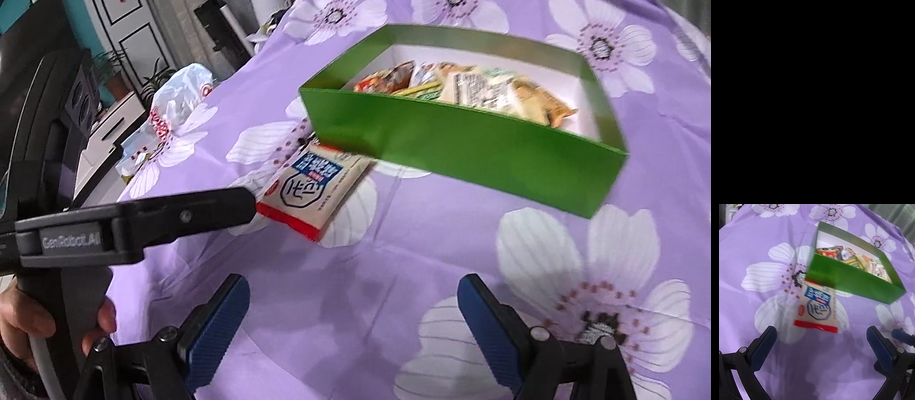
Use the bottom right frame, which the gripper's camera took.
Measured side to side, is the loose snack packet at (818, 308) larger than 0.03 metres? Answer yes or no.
Yes.
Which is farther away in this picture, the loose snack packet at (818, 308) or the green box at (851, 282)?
Probably the green box.
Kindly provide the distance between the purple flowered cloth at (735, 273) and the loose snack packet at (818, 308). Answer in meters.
They're about 0.167 metres apart.
